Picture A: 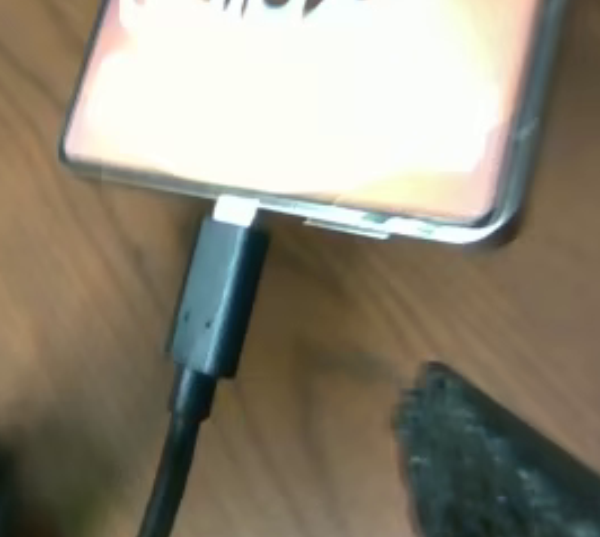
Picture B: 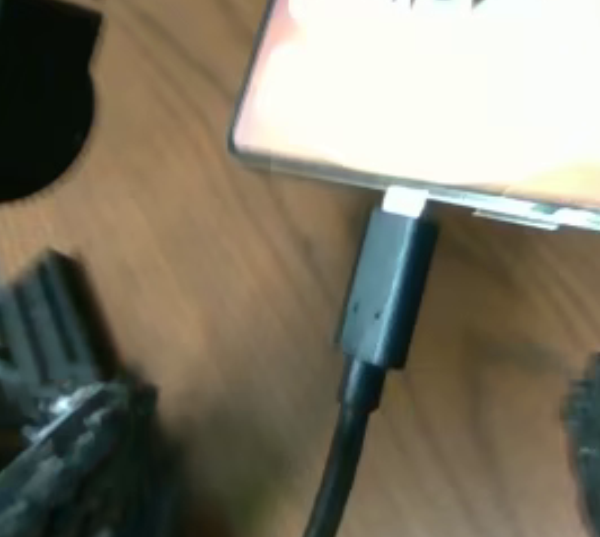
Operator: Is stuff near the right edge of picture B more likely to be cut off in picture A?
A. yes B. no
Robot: B
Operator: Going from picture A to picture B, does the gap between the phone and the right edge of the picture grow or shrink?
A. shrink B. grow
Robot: A
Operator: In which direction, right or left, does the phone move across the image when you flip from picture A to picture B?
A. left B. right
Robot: B
